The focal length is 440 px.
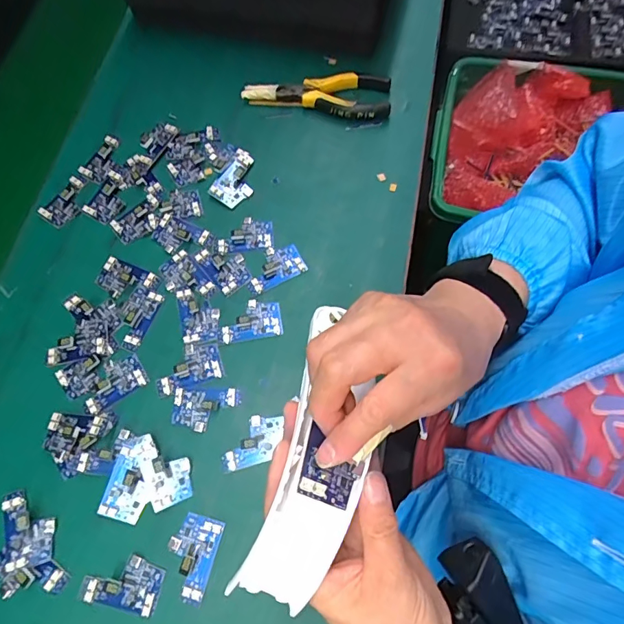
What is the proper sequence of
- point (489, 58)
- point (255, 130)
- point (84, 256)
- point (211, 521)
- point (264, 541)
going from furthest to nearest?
point (489, 58)
point (255, 130)
point (84, 256)
point (211, 521)
point (264, 541)

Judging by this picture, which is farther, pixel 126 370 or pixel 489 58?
pixel 489 58

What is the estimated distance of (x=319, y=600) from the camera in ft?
0.782

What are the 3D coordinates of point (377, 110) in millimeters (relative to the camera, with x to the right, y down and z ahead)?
(70, -215, 472)

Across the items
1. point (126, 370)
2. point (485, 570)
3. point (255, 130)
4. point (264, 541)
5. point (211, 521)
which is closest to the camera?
point (264, 541)

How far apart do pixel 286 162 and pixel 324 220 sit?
0.084 m

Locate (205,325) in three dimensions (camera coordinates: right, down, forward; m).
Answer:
(-0.097, 0.012, 0.405)

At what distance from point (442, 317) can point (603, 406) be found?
93 millimetres

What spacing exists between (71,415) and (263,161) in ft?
1.004

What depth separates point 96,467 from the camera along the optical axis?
361mm

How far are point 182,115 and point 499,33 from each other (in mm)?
610

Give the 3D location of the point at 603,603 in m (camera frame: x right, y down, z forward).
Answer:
(0.131, 0.131, 0.198)

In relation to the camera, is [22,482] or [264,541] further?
[22,482]

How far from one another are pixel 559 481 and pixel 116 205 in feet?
1.465

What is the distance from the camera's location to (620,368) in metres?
0.219

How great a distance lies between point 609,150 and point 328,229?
0.233 m

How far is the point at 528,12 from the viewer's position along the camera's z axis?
77.8cm

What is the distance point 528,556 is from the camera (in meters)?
0.242

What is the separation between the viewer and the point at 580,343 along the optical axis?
0.802 feet

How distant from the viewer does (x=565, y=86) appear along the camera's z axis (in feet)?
2.274

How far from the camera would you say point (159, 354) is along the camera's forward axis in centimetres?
39.8

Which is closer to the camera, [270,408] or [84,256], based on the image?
[270,408]

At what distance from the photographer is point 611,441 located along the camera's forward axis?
225 millimetres
